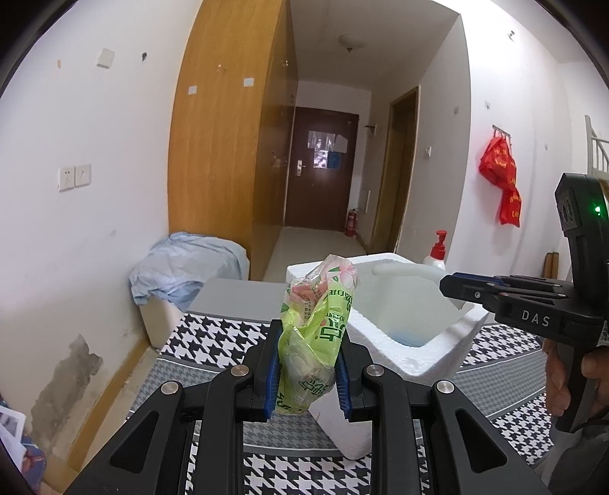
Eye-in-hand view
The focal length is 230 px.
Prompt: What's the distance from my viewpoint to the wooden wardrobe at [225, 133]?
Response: about 45.5 in

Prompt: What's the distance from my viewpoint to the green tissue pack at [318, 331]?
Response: about 3.5 in

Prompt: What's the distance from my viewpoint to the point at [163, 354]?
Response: about 11.6 in

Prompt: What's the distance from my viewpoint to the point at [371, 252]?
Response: about 118.1 in

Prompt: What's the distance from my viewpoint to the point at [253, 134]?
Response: about 45.8 in

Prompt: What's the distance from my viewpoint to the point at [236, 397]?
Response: about 2.6 in

